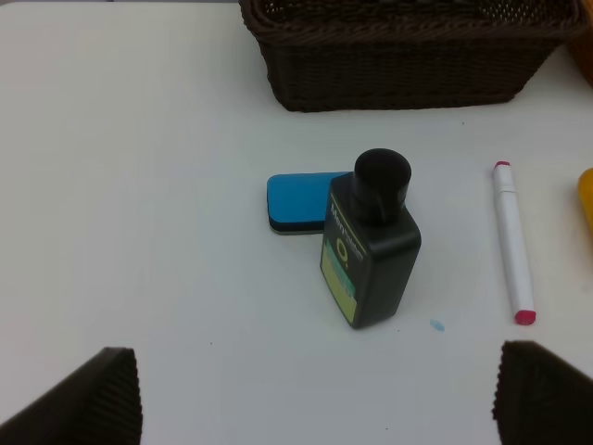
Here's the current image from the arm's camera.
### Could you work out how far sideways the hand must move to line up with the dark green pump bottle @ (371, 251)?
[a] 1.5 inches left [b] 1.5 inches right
[b]

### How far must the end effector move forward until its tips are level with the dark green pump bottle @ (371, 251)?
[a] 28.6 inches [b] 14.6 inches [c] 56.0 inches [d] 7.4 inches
[d]

